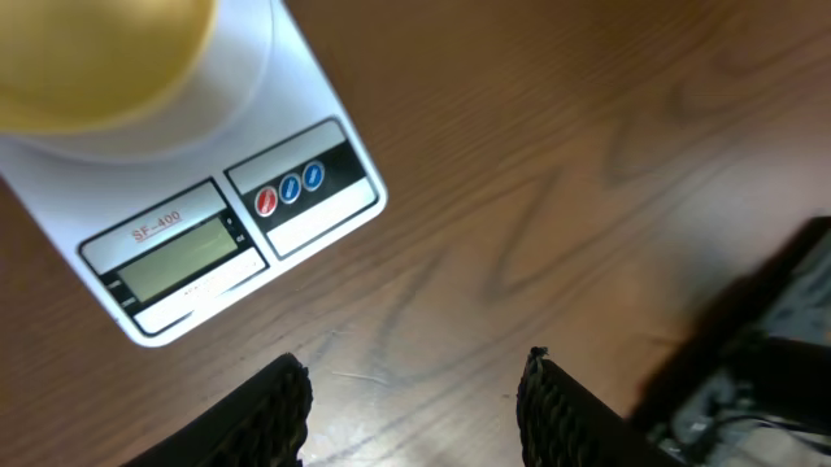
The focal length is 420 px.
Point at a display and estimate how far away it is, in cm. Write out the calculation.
Position in the image: (205, 244)
Opposite edges: (169, 244), (187, 276)
Size in the image = √((187 - 169)² + (276 - 244)²) = 37 px
True size ≈ 1.8 cm
Depth = focal length · true size / size in the image = 420 · 1.8 / 37 = 20.4 cm
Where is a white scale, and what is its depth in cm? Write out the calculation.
Position in the image: (186, 203)
Opposite edges: (63, 255), (330, 88)
Size in the image = √((330 - 63)² + (255 - 88)²) = 315 px
True size ≈ 15.0 cm
Depth = focal length · true size / size in the image = 420 · 15.0 / 315 = 20.0 cm
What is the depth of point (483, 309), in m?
0.289
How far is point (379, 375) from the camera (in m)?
0.262
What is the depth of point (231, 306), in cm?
23.2
